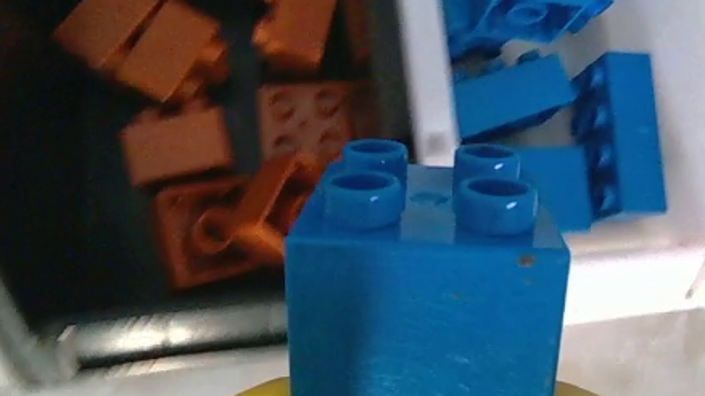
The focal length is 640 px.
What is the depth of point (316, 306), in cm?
7.1
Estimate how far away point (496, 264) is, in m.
0.068
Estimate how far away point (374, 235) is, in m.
0.070
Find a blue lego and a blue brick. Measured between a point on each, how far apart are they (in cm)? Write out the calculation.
Blue lego: at (428, 295), depth ~ 7.0 cm
Blue brick: at (517, 95), depth ~ 23.2 cm
Difference across the image ~ 5.8 cm
Depth difference = 23.2 - 7.0 = 16.2 cm
Distance = sqrt(difference across the image**2 + depth difference**2) = sqrt(5.8**2 + 16.2**2) = 17.2 cm
